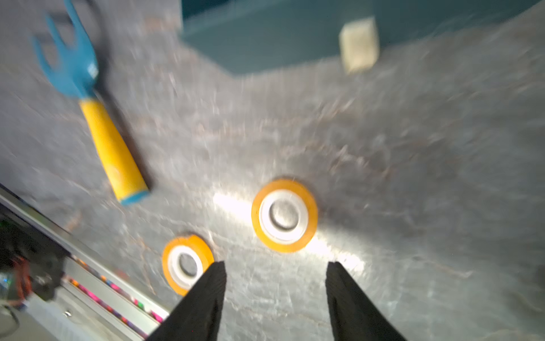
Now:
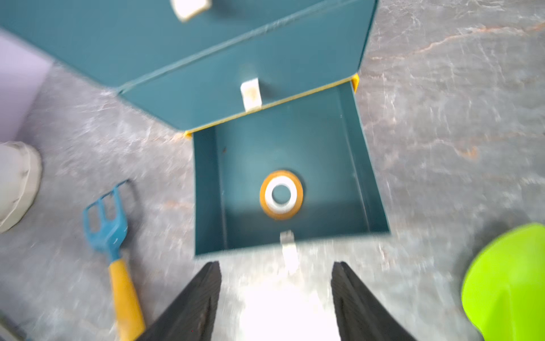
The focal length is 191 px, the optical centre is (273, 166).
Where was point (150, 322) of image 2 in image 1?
[146, 180]
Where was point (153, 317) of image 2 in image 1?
[149, 174]
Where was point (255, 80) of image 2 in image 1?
out of view
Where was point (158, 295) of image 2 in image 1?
[152, 149]
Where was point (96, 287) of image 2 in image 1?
[75, 143]
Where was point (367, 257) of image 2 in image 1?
[484, 77]
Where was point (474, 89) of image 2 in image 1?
out of view
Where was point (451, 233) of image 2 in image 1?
out of view
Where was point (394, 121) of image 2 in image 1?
out of view
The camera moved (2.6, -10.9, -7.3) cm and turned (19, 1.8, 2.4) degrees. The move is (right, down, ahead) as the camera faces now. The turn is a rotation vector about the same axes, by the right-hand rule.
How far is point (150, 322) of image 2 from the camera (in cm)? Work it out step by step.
Match in image 1: (146, 180)
Lens distortion: small, but non-square pixels can throw off triangulation
Depth ≈ 25.0 cm
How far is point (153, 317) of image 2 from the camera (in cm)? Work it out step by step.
Match in image 1: (149, 174)
Lens distortion: small, but non-square pixels can throw off triangulation
Depth ≈ 25.0 cm
